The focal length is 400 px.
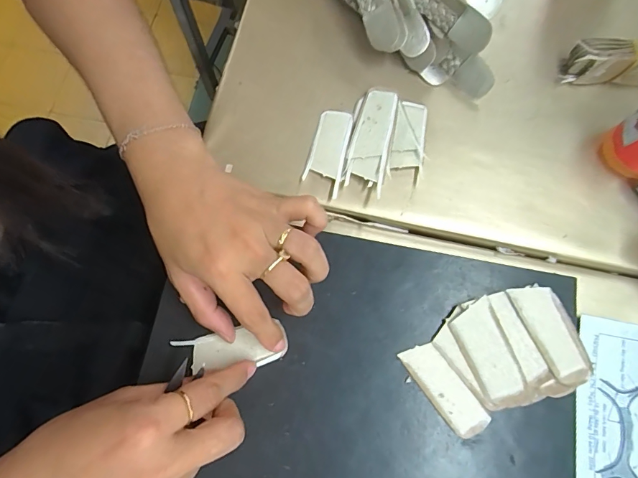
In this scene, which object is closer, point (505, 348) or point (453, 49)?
point (505, 348)

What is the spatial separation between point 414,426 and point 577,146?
0.274 meters

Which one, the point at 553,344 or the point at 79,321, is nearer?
the point at 553,344

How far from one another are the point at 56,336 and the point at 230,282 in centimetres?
17.8

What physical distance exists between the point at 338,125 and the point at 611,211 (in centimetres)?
24.1

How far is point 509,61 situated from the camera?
1.213 feet

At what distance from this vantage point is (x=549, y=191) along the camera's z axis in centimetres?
34.0

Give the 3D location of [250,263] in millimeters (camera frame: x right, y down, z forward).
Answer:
(-41, 15, 242)

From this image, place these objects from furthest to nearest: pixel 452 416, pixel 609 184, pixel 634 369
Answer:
pixel 609 184 > pixel 634 369 > pixel 452 416

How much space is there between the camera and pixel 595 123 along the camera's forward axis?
0.356m

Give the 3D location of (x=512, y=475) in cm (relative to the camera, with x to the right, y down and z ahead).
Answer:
(12.9, 15.7, 26.6)

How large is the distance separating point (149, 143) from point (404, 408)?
9.76 inches

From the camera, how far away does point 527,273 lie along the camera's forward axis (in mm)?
299

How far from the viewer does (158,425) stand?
20.7 centimetres

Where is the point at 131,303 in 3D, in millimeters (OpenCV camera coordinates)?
(-172, 59, 366)

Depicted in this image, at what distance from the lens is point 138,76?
0.270 m

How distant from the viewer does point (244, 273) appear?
247 millimetres

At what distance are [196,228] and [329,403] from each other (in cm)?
15.1

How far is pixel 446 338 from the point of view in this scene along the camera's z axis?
0.286 meters

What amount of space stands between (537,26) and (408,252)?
260 millimetres

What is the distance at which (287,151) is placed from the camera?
1.140ft

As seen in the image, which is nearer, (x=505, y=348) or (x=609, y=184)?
(x=505, y=348)

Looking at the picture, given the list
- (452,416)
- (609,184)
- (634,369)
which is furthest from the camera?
(609,184)
